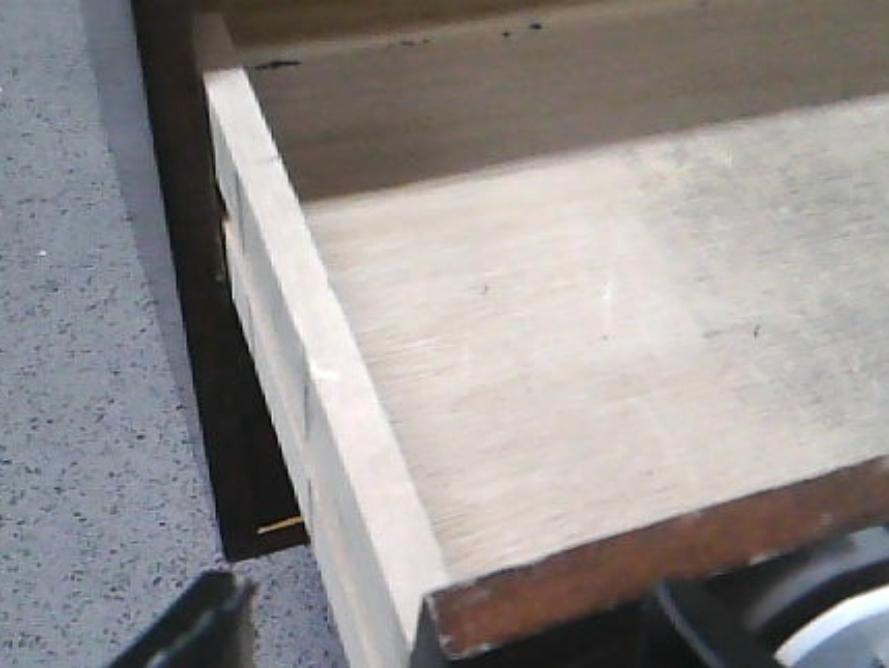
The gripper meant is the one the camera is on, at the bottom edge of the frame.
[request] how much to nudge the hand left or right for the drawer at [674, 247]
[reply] right 6.4 cm
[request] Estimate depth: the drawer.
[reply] 28.1 cm
